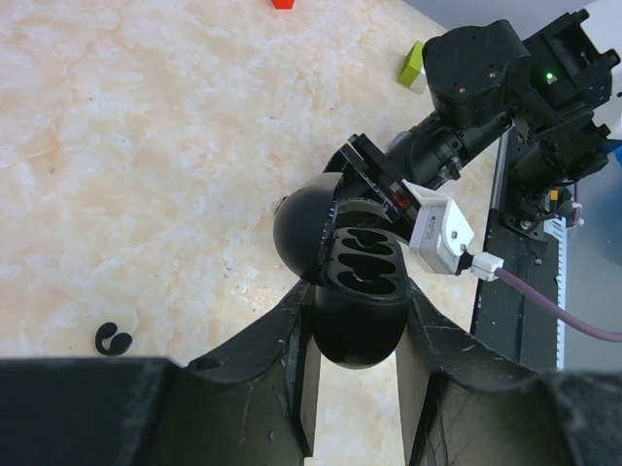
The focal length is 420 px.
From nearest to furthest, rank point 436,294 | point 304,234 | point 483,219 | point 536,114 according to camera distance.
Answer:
point 304,234 → point 536,114 → point 436,294 → point 483,219

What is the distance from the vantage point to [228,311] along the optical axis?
1.260 ft

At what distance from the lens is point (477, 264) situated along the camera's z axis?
31.0cm

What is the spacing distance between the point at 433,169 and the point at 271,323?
286mm

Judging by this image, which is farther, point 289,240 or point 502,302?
point 502,302

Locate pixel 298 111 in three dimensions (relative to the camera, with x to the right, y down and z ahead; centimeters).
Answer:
(-1.4, -14.7, 51.1)

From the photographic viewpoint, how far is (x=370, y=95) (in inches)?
22.25

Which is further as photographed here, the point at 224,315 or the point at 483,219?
the point at 483,219

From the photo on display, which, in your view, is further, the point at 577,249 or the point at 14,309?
the point at 577,249

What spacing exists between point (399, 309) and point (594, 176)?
725mm

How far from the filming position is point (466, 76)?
28.1 cm

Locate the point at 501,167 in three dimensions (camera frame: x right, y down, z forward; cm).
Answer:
(27.8, -9.6, 58.8)

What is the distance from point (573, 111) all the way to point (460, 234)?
145 millimetres

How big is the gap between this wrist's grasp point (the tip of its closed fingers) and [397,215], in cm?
19.6

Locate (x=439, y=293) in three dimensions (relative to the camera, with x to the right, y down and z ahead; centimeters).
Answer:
(14.5, 6.9, 46.2)

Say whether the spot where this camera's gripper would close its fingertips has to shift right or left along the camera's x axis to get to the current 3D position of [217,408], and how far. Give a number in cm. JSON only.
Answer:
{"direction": "left", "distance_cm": 2.7}

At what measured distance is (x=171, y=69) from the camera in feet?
1.57

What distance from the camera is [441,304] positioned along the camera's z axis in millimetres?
457

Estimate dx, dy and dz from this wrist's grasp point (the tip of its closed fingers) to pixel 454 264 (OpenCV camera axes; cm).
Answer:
(8.9, 0.4, 15.1)

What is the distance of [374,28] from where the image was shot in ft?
2.08

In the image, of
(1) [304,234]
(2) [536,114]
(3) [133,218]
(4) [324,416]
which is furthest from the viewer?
(3) [133,218]

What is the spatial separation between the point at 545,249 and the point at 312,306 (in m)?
0.53

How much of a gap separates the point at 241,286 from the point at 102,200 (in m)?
0.14

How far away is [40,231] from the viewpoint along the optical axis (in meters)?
0.36

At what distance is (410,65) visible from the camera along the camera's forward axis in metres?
0.57

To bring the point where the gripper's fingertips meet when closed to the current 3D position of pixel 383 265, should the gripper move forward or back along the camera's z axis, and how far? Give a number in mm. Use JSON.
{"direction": "back", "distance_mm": 29}

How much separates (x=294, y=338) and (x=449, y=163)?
11.81 inches
